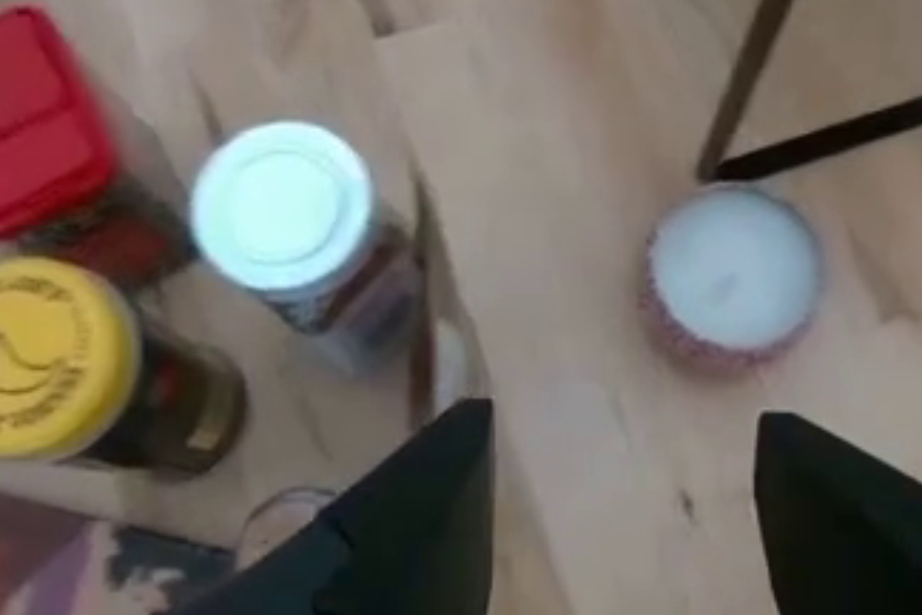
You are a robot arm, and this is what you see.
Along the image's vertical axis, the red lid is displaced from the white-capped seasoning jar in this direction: up.
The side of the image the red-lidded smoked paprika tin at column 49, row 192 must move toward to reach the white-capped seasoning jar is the right.
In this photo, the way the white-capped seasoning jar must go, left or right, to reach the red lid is left.
